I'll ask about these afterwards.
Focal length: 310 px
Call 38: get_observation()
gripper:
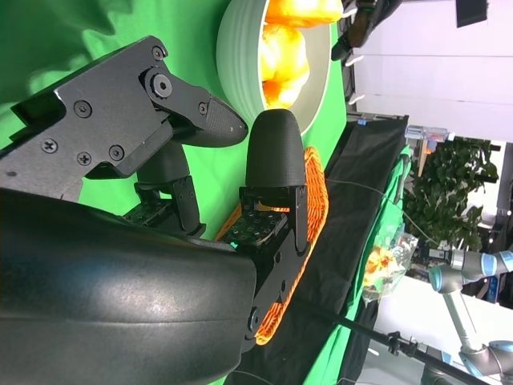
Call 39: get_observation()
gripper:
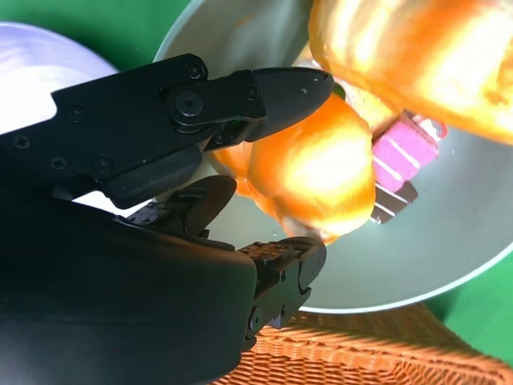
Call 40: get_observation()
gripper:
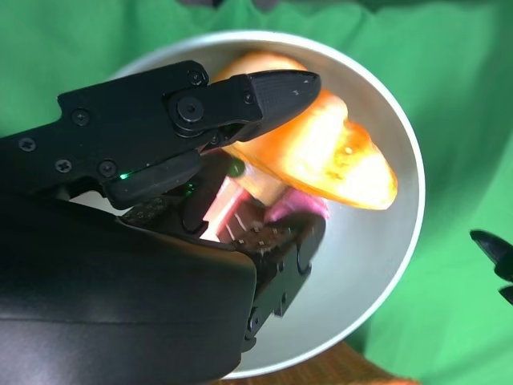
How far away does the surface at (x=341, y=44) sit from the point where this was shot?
0.223 m
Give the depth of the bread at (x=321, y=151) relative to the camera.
0.126 m
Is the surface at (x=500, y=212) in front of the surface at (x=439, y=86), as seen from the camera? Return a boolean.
false
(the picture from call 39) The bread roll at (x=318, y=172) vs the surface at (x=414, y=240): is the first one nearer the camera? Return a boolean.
true
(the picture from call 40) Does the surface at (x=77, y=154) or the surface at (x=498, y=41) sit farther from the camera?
the surface at (x=498, y=41)
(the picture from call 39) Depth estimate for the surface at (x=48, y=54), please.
0.211 m
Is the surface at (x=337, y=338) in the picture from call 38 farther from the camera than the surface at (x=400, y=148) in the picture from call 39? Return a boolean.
true
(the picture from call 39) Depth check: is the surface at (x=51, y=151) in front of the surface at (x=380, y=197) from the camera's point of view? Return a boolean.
true
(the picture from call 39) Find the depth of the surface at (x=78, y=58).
0.213 m
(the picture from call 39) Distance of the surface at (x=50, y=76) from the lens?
0.221 m
